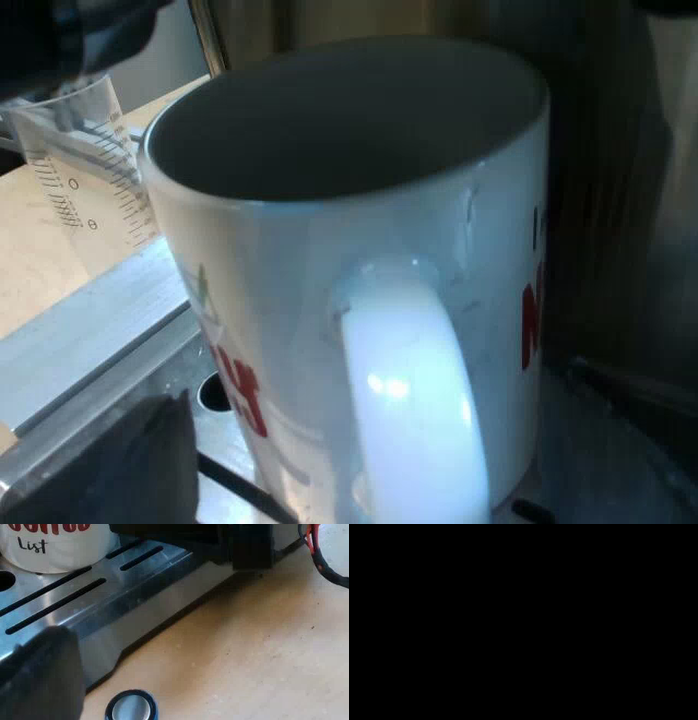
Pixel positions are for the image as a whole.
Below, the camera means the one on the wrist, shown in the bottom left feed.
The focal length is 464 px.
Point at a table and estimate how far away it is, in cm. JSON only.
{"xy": [285, 635], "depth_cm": 35.4}
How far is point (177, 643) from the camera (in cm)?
33.9
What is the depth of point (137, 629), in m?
0.304
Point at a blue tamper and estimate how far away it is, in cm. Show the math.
Location: (130, 710)
Endpoints: (106, 708), (157, 708)
Apparent size = 157 − 106 = 51 px
Actual size ≈ 2.4 cm
Distance from the camera = focal length × actual size / apparent size = 464 × 2.4 / 51 = 21.8 cm
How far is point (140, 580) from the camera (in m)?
0.305
